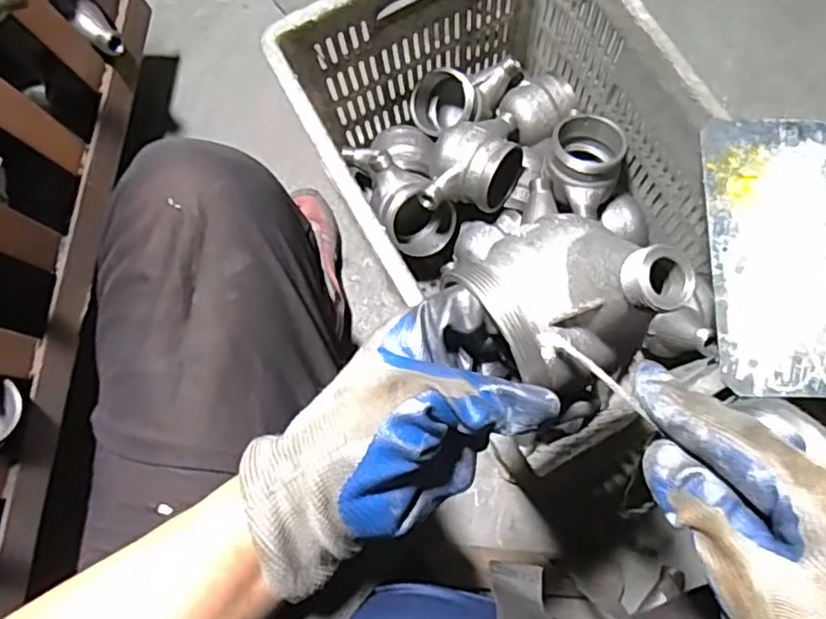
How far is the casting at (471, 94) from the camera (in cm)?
78.6
